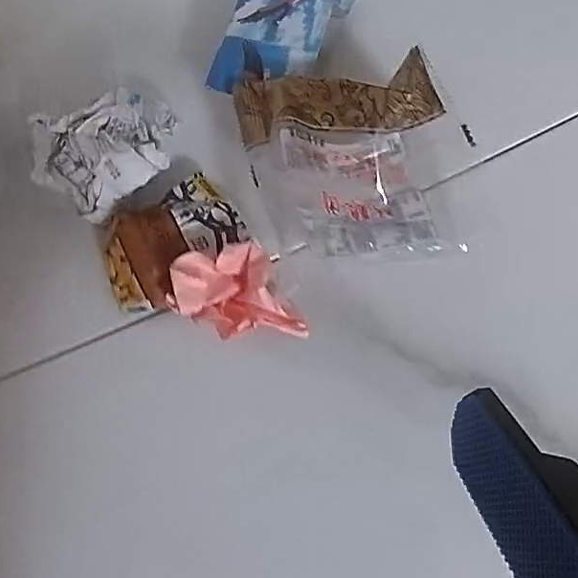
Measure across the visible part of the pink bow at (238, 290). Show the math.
Physical size: about 3.7 cm
Endpoints: (237, 243), (240, 334)
Apparent size = sqrt((240 - 237)^2 + (334 - 243)^2) = 91 px
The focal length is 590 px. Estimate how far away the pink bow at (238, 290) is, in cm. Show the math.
Distance = focal length * physical size / apparent size = 590 * 3.7 / 91 = 24.0 cm
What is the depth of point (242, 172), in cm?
27.8
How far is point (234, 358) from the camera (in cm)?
24.3
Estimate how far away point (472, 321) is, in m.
0.231
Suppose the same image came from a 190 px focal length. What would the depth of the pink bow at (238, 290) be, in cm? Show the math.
Distance = focal length * physical size / apparent size = 190 * 3.7 / 91 = 7.7 cm
